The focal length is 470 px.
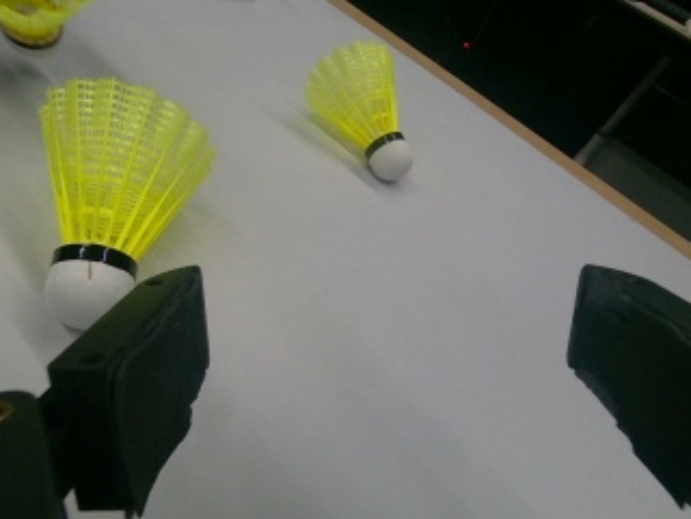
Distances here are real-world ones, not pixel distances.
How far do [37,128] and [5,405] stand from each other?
209mm

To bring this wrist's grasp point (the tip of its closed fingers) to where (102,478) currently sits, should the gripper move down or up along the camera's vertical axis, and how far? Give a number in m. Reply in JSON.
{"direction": "down", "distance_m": 0.023}

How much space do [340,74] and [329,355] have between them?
179 millimetres

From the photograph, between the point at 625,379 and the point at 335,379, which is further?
the point at 335,379

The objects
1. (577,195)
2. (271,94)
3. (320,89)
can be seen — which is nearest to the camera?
(320,89)

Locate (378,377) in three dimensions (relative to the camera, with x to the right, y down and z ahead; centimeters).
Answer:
(1.4, 4.9, 19.4)

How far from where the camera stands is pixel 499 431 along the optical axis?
0.197 meters

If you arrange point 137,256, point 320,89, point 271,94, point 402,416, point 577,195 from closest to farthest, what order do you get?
point 137,256, point 402,416, point 320,89, point 271,94, point 577,195

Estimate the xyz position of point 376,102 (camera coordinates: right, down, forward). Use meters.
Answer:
(0.019, -0.097, 0.290)

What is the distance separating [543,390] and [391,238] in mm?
108

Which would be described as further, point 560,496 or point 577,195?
point 577,195

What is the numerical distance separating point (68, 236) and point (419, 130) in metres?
0.282

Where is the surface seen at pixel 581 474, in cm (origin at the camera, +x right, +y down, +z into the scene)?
(10.1, 9.2, 19.8)

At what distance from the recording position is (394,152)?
284 mm

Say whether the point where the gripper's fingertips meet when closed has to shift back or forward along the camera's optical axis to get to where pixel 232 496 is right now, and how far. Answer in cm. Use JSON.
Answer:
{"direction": "forward", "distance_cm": 3.1}

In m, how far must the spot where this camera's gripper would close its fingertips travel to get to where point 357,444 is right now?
0.084

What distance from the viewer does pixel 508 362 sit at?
0.749ft

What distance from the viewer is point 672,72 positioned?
1419 millimetres

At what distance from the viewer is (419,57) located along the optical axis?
1.789 ft

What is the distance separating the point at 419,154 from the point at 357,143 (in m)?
0.064

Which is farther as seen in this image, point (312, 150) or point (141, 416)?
point (312, 150)

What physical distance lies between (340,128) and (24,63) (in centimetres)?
17.8

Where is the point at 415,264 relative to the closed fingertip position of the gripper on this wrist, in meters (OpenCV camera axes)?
(0.029, -0.004, 0.141)

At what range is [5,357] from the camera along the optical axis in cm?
14.7

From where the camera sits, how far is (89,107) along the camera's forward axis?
16.2 cm

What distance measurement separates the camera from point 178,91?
0.939 feet

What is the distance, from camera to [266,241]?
0.225 metres
